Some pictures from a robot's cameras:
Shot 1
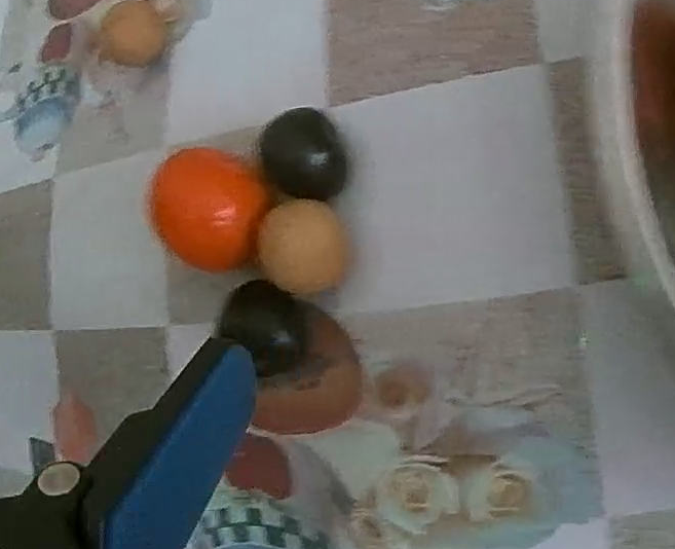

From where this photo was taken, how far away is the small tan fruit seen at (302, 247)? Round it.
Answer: 16 centimetres.
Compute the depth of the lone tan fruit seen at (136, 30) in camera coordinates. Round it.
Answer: 20 centimetres.
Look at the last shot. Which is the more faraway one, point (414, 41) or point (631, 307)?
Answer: Point (414, 41).
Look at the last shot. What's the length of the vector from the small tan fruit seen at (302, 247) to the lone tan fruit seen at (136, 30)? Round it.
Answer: 11 centimetres.
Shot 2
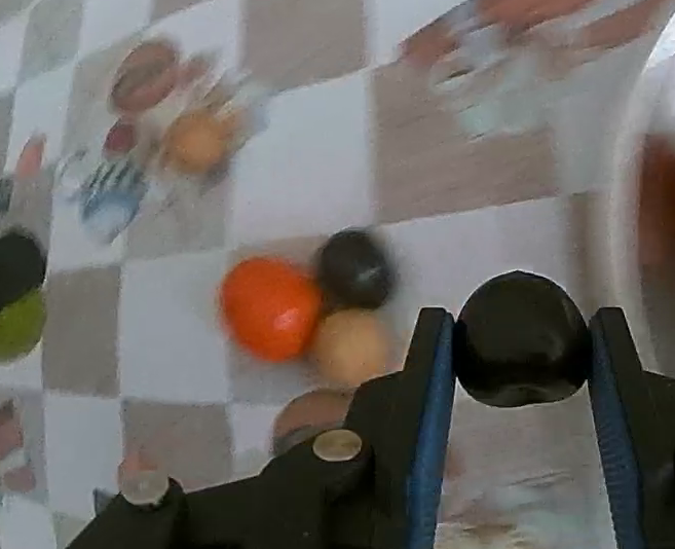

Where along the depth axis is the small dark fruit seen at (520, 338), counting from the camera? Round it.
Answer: 11 centimetres.
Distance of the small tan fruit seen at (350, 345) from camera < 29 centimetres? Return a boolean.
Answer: True
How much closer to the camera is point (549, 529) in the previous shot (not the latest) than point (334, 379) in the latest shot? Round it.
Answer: 5 centimetres.
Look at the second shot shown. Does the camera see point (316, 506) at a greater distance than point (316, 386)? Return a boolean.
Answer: False
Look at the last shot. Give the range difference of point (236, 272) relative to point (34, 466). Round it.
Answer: -9 centimetres.
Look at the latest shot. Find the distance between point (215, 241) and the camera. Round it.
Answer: 25 centimetres.
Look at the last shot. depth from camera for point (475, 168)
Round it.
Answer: 20 centimetres.
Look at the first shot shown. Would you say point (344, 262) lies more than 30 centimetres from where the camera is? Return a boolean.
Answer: False
